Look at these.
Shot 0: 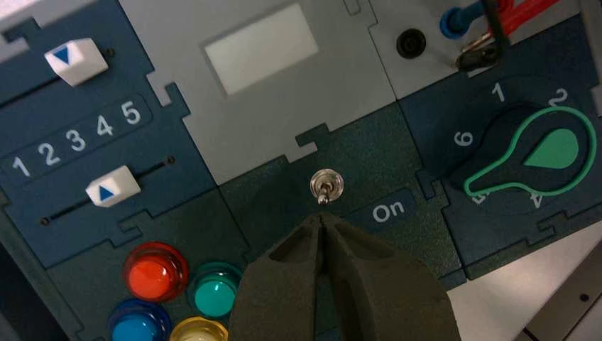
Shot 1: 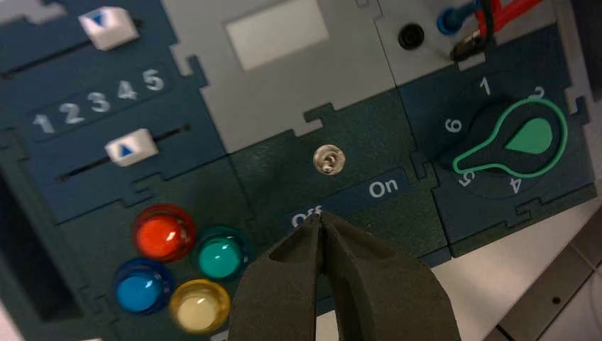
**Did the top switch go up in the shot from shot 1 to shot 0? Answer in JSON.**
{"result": "yes"}

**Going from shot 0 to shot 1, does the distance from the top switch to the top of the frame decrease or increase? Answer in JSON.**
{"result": "increase"}

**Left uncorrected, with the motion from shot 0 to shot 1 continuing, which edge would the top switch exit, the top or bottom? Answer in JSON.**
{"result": "bottom"}

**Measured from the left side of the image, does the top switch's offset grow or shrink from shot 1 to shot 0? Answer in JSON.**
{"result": "shrink"}

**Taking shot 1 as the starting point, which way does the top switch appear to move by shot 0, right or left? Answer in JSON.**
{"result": "left"}

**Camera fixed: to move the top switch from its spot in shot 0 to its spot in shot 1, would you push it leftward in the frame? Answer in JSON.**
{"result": "no"}

